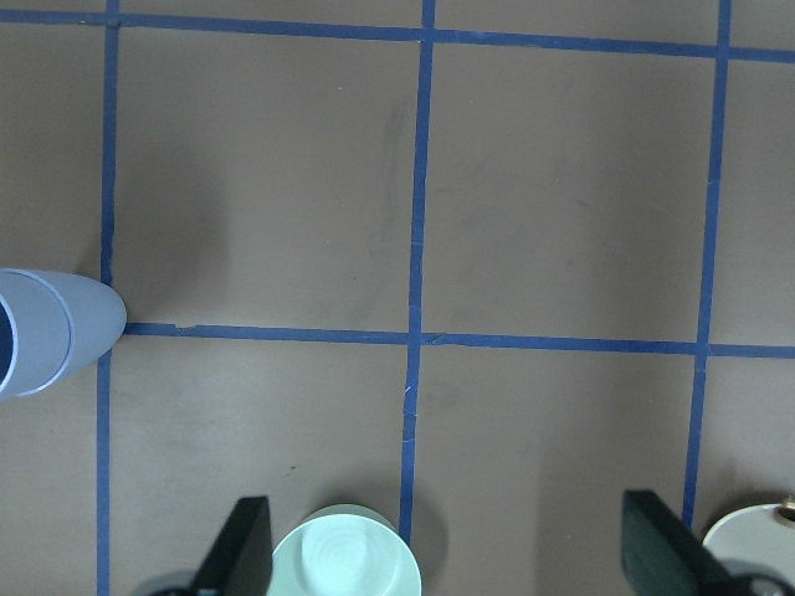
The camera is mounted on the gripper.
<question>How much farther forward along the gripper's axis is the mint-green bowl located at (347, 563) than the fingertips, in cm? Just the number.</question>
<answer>29.1</answer>
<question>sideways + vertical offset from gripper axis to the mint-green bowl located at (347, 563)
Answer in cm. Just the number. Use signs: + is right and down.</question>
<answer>(-5.6, 19.1)</answer>
